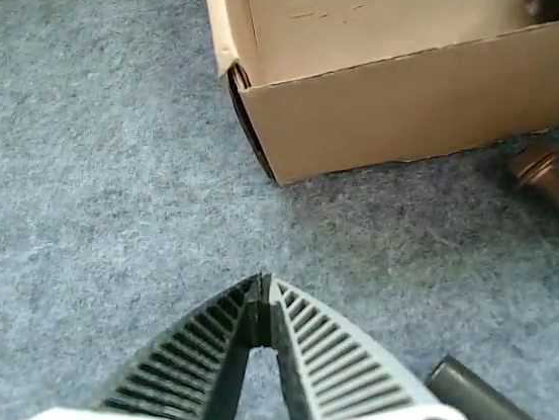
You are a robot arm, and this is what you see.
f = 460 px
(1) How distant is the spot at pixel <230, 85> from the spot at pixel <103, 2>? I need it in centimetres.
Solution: 14.6
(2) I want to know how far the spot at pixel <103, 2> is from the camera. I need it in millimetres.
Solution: 226
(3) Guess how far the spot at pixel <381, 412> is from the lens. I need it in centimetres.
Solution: 7.9
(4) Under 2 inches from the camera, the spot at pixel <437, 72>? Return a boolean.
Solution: False
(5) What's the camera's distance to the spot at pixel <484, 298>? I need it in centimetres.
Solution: 14.4
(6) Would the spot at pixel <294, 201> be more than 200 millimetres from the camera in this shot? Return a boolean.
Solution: False
